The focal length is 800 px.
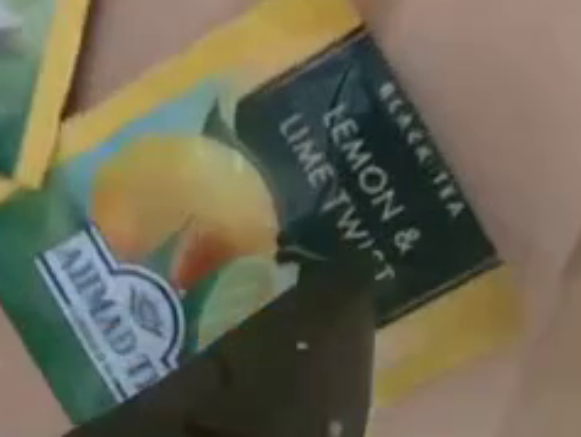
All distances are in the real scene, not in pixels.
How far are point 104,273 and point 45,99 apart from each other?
0.030 metres

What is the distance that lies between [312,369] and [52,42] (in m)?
0.085

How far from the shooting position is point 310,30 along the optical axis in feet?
0.418

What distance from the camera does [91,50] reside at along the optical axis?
0.139 meters

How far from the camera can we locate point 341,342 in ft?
0.274

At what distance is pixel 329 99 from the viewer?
0.419 ft

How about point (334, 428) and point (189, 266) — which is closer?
point (334, 428)

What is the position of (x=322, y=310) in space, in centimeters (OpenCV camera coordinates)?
(0.4, 0.9, 8.5)

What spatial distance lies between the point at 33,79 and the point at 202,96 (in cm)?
2.8

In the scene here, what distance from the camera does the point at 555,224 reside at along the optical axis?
126mm

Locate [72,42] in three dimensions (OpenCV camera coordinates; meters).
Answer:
(-0.035, -0.029, 0.136)

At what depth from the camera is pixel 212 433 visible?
2.45 inches

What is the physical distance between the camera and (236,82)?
131 millimetres

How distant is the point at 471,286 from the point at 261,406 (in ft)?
0.225

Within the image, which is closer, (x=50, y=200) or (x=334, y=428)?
(x=334, y=428)

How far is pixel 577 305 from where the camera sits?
127 mm

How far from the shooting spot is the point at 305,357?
74 mm

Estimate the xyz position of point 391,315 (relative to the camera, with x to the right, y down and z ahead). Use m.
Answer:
(0.017, 0.016, 0.129)

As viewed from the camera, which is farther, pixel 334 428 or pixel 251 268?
pixel 251 268

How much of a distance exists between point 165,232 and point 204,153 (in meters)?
0.014

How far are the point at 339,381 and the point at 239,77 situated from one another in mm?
63
